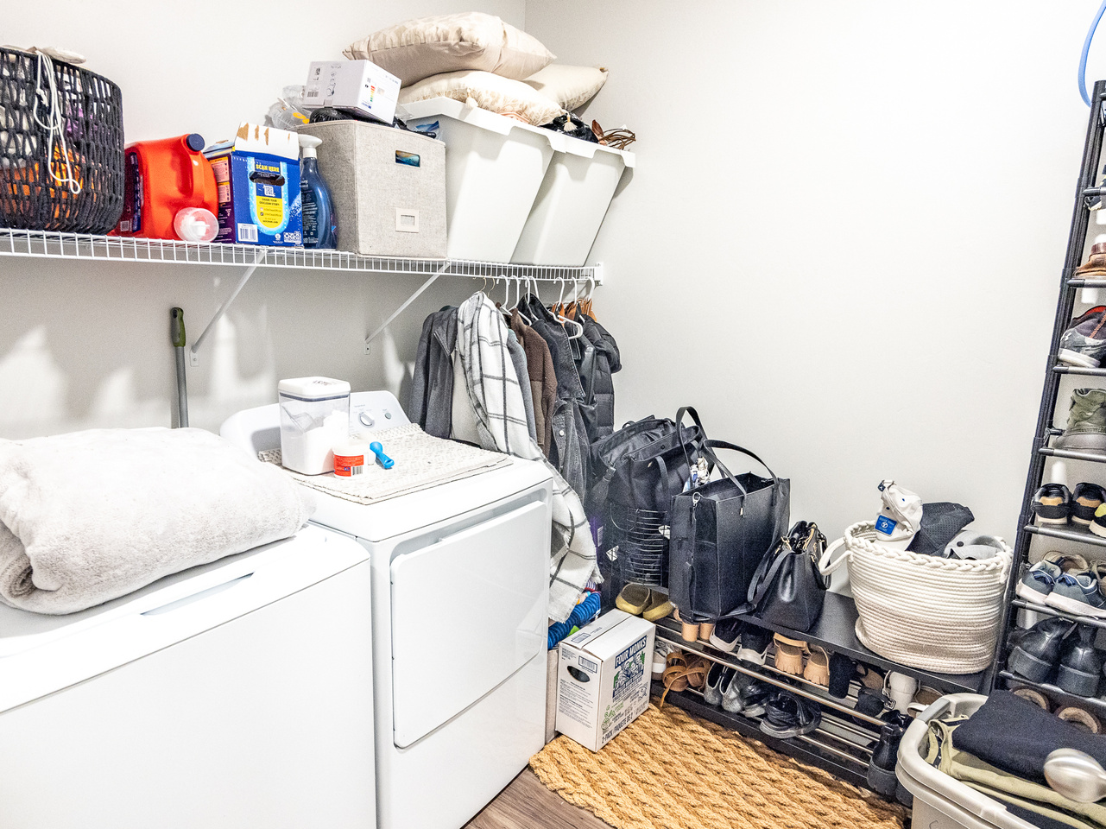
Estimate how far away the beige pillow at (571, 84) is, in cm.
231.6
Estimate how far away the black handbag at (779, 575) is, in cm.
198.4
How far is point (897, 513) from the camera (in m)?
1.873
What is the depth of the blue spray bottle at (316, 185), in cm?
169.0
